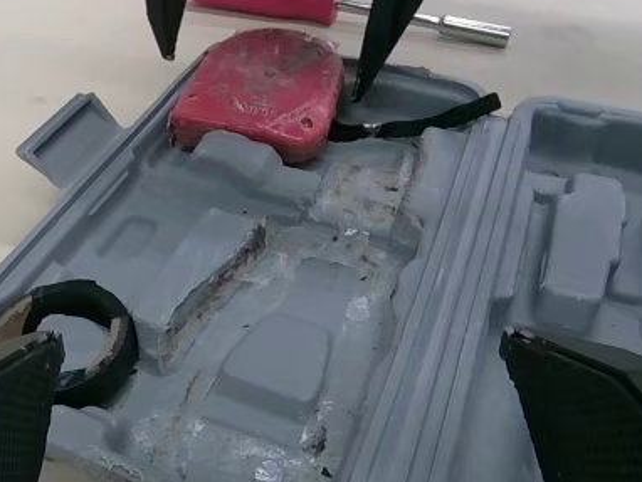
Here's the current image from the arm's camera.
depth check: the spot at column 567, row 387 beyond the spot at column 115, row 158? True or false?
False.
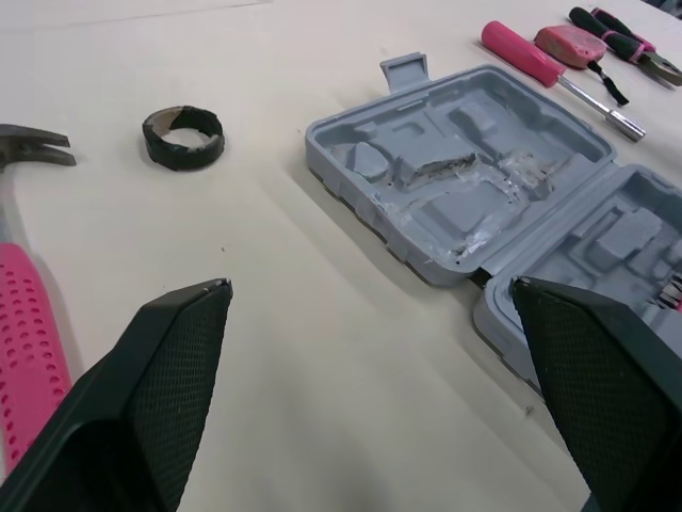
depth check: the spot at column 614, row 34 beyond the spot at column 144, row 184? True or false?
True.
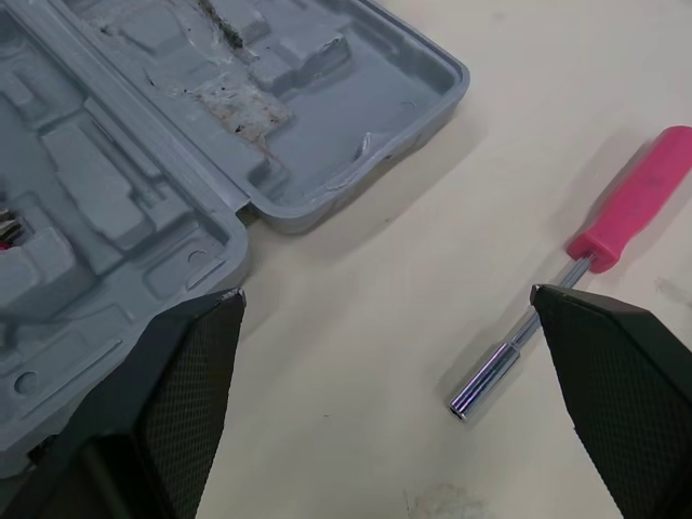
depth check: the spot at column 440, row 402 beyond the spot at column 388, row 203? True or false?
False.
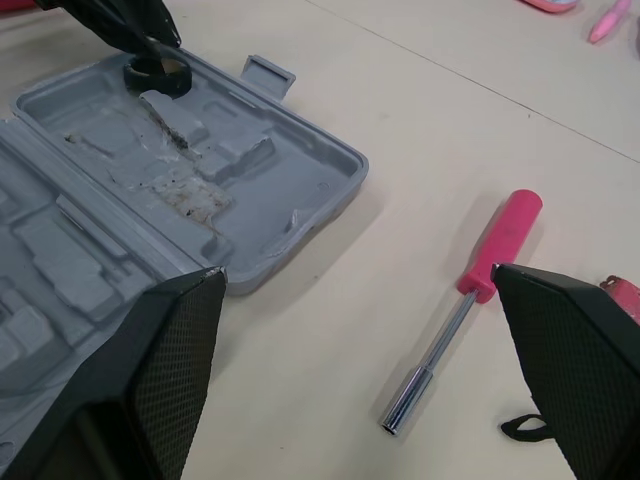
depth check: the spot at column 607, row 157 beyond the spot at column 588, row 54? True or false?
False.
